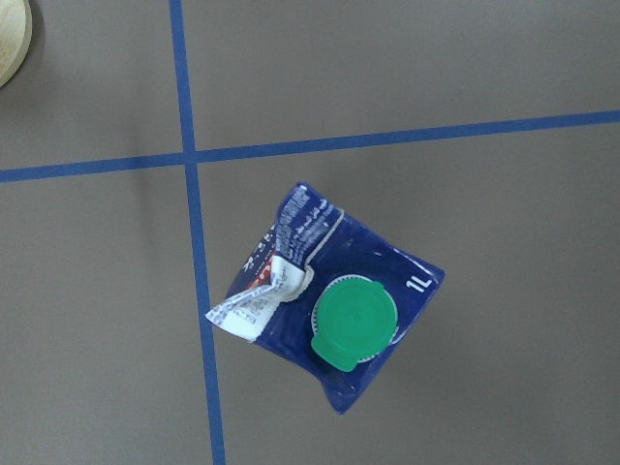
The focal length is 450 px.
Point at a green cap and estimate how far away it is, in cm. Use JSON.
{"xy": [354, 321], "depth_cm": 17.1}
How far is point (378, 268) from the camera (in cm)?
18.0
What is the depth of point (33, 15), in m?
0.37
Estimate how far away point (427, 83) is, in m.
0.38
